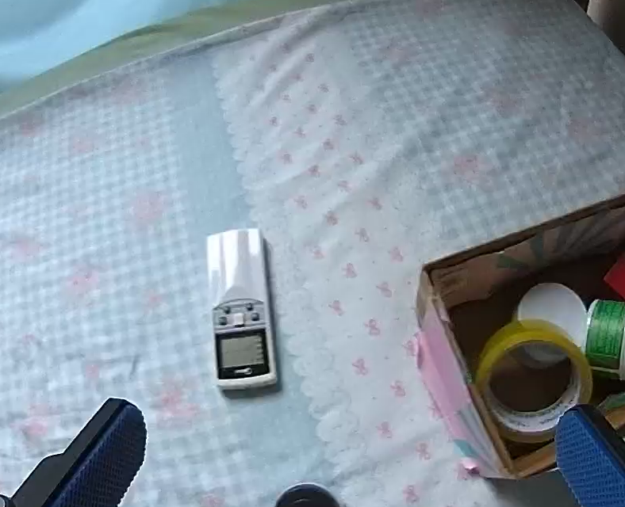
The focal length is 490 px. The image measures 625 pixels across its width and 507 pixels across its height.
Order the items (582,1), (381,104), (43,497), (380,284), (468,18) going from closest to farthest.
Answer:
(43,497)
(380,284)
(381,104)
(468,18)
(582,1)

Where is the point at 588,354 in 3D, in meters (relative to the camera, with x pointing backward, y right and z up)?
(-0.355, 0.229, -0.084)

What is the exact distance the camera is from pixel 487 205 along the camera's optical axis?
0.483 metres

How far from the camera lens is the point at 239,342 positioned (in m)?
0.435

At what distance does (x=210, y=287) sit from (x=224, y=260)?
30mm

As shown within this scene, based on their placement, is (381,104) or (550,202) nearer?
(550,202)

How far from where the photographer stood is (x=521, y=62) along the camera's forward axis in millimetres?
575

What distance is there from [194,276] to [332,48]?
13.92 inches

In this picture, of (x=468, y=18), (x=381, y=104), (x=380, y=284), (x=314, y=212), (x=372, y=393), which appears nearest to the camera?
(x=372, y=393)

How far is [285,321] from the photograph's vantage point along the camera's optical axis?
0.456 m

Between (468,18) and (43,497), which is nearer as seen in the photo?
(43,497)

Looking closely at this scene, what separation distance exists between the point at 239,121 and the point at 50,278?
0.951 feet

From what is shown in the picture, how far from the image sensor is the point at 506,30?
1.988 ft

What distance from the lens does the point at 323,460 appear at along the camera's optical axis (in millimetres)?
393

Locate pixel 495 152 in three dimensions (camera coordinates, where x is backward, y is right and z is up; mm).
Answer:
(-511, 202, 115)

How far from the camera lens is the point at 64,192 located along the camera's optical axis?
552 mm

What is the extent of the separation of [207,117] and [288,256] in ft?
0.731

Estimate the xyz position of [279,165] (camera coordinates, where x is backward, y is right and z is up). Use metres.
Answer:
(-0.535, -0.037, 0.097)

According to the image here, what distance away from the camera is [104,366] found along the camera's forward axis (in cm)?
44.9

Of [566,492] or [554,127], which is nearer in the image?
[566,492]

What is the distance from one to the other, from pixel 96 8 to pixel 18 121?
36.1 cm

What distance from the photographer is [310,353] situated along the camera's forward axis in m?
0.439

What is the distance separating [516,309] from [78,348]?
0.428 m
